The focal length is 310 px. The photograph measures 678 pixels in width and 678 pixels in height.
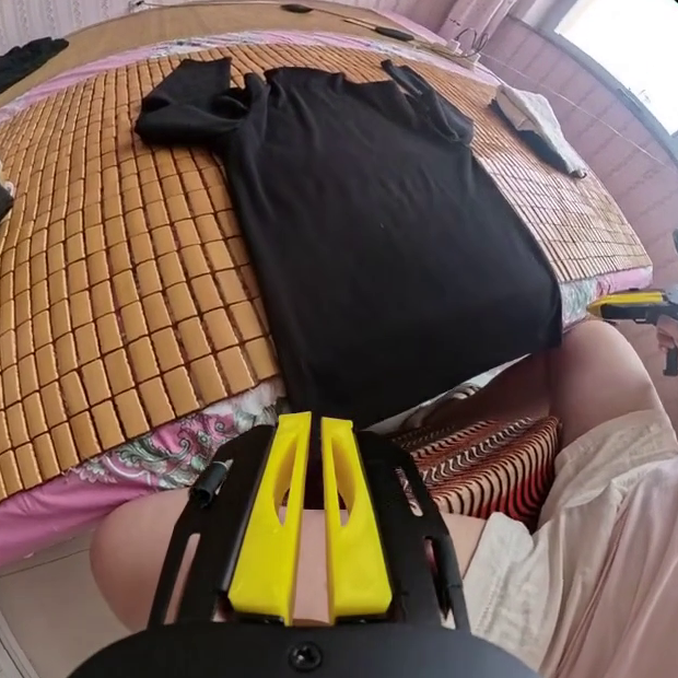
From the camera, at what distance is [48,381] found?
20.3 centimetres

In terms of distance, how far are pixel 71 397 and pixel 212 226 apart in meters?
0.22

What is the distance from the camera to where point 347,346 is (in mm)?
298

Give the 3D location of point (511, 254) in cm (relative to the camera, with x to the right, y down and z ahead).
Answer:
(25.9, -14.0, 43.2)

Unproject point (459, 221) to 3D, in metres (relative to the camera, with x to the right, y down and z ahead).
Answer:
(0.170, -0.173, 0.417)

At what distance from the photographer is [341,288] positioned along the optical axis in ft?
1.04

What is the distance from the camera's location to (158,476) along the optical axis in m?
0.22

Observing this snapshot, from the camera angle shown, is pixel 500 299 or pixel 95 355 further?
pixel 500 299

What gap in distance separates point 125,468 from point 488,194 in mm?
624

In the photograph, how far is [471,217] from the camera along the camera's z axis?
1.417 feet

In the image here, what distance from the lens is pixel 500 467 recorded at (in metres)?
0.31

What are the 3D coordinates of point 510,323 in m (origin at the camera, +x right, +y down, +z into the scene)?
(0.236, -0.032, 0.398)

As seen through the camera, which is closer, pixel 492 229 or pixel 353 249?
pixel 353 249

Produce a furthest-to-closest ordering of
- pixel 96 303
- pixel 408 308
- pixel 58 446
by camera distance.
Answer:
1. pixel 408 308
2. pixel 96 303
3. pixel 58 446

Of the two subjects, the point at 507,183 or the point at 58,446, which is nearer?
the point at 58,446

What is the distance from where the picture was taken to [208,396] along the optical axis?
23.9cm

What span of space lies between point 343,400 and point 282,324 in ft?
0.30

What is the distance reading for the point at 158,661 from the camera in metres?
0.03

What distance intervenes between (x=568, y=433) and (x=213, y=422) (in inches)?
17.81

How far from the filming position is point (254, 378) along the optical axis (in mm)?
255

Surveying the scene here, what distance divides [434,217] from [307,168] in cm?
17.4

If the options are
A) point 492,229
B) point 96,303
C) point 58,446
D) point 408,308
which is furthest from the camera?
point 492,229

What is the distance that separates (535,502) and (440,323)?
253 millimetres
